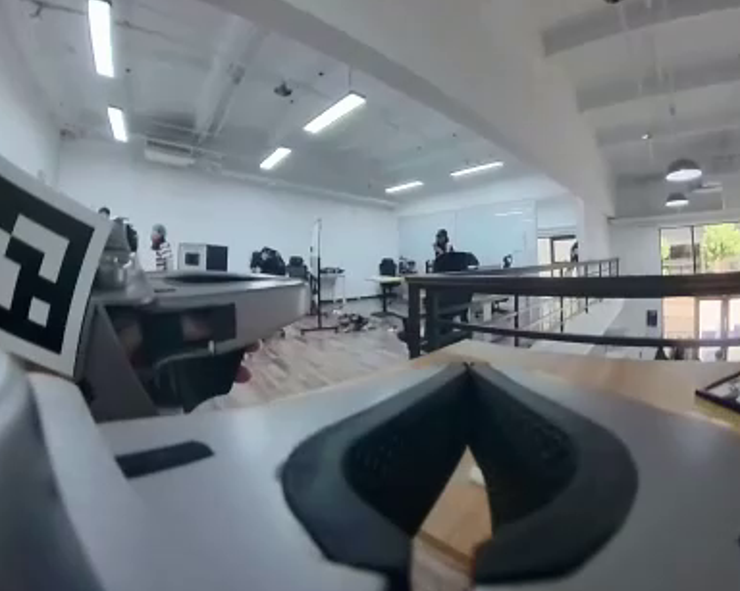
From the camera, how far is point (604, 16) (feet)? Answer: ~4.8ft
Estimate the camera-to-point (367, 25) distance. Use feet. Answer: ~3.7ft
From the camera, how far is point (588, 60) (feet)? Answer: ~7.1ft
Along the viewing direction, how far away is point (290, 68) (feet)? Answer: ~11.0ft
